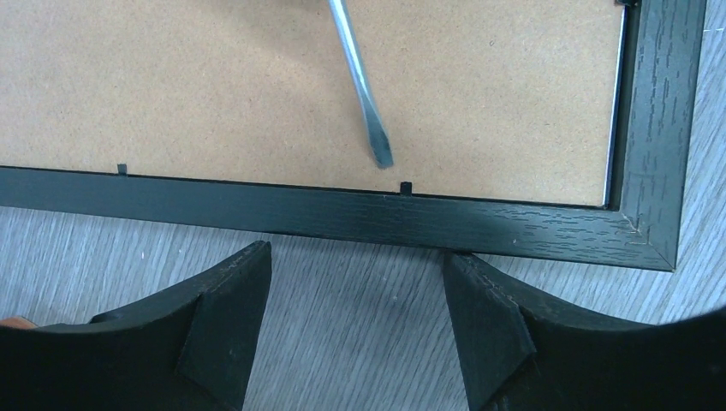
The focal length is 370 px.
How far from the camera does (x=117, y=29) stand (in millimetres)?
162

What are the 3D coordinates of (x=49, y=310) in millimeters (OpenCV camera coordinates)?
(-171, 56, 200)

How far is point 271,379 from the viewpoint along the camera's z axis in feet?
0.565

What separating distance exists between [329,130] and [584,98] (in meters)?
0.088

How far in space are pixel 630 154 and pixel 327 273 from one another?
4.75 inches

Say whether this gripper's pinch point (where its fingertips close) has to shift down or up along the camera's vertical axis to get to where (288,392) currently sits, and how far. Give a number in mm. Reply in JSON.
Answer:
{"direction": "down", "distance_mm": 68}

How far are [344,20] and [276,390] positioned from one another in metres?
0.162

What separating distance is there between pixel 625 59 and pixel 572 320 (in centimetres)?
9.4

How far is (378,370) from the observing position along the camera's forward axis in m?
0.161

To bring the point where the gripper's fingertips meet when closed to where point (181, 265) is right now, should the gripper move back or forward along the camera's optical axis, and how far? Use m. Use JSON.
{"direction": "forward", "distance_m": 0.031}

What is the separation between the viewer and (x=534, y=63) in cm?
12.3

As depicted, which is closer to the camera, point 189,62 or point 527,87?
point 527,87

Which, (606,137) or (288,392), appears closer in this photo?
(606,137)

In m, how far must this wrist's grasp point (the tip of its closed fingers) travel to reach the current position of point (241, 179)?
0.055

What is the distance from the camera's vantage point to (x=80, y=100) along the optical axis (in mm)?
169

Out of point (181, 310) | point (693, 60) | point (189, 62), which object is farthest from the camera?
point (189, 62)

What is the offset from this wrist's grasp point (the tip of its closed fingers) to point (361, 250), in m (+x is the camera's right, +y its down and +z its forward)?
(0.002, 0.001, 0.011)

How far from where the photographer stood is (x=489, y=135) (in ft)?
0.420

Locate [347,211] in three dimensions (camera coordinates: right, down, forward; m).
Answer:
(-0.006, 0.001, 0.140)

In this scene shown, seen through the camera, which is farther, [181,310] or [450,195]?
[450,195]

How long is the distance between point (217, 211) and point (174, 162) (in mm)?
30

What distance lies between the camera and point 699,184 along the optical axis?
133mm

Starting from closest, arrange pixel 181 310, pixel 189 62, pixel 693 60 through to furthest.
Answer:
pixel 181 310
pixel 693 60
pixel 189 62

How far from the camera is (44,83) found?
174 millimetres

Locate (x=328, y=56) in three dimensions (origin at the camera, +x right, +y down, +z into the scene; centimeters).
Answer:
(-1.3, -5.7, 13.9)

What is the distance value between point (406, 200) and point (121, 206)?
0.417ft

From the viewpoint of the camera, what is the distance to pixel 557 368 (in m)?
0.063
